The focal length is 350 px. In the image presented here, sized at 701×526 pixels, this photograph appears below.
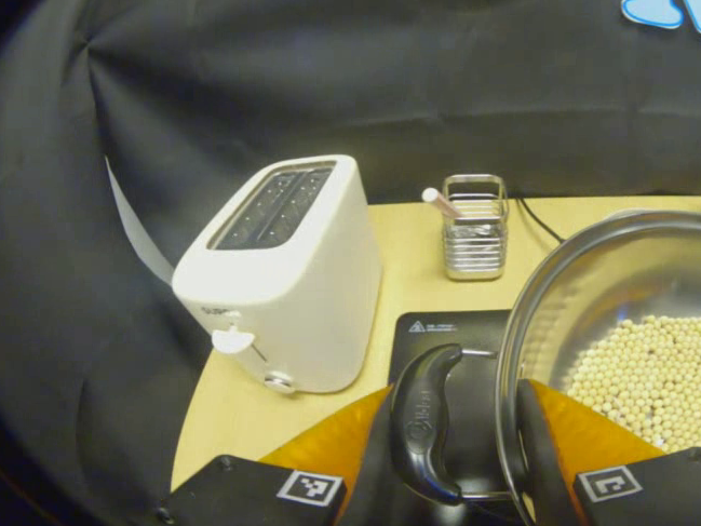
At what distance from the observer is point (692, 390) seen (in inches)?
5.16

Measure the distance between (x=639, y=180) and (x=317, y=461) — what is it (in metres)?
0.652

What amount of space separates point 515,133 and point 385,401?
1.578 feet

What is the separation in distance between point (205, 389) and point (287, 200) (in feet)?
0.954

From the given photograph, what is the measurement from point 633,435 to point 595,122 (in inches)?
20.80

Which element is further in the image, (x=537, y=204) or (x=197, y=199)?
(x=197, y=199)

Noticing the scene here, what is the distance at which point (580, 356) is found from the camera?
18.5cm

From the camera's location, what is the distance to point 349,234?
34.7 centimetres

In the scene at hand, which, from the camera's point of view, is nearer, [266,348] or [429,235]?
[266,348]

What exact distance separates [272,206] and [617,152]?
528 mm

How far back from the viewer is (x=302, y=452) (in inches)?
3.97

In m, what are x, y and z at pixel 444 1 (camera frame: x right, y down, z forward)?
(0.093, -0.401, 0.328)

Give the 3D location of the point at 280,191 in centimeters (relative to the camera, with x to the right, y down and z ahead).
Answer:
(-7.8, -8.3, 35.8)

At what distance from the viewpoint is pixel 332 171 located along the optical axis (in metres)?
0.376

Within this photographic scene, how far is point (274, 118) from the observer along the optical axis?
49.8cm

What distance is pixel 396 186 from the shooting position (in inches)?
22.30

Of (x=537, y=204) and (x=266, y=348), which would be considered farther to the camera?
(x=537, y=204)

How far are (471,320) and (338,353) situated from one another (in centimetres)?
13.0

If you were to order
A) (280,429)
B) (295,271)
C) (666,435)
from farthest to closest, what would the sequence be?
(280,429) > (295,271) > (666,435)

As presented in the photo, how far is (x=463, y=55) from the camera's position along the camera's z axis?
1.249 ft

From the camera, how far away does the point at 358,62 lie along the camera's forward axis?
41.5 cm

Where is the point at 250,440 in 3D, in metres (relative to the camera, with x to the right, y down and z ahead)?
(-0.127, 0.218, 0.326)

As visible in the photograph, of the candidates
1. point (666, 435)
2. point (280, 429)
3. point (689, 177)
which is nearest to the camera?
point (666, 435)
